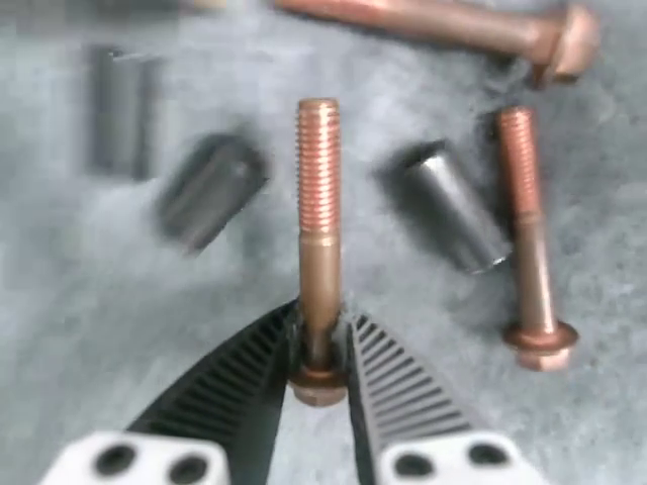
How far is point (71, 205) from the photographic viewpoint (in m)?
0.14

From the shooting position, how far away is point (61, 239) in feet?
0.49

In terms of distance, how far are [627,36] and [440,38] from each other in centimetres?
4.5

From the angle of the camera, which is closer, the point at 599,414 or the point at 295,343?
the point at 295,343

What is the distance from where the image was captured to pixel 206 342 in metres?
0.16

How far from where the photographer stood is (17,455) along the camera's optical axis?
193 mm

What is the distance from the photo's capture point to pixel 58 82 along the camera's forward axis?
0.428 ft

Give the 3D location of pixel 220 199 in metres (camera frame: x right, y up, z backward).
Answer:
(-0.028, 0.012, -0.125)

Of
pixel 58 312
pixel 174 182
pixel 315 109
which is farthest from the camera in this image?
pixel 58 312

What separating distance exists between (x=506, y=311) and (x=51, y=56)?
6.04 inches

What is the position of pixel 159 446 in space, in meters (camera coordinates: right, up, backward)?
(-0.026, -0.032, -0.072)

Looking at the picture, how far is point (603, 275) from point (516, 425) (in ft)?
0.20

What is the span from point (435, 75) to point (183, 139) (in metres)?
0.07

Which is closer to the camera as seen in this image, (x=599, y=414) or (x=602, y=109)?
(x=602, y=109)

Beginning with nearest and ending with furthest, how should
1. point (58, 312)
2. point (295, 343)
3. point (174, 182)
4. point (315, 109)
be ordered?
point (315, 109)
point (295, 343)
point (174, 182)
point (58, 312)

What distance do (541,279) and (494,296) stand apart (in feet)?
0.06

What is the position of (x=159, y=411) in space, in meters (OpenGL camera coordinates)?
(-0.030, -0.031, -0.085)

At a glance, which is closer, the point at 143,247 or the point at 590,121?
the point at 590,121

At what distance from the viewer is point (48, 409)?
181 millimetres

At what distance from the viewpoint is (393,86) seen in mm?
123

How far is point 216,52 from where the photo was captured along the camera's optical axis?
123 millimetres

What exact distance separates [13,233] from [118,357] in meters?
0.06

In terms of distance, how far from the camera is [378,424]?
0.260ft
